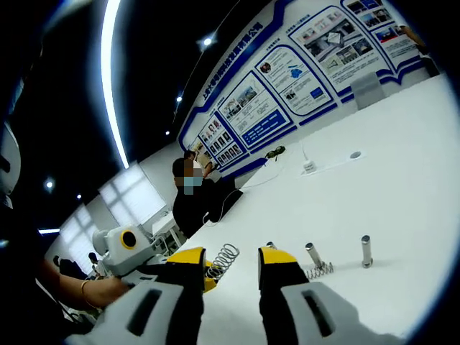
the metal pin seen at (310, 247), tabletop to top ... 57 mm
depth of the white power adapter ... 466 mm
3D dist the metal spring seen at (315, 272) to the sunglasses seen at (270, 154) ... 1012 mm
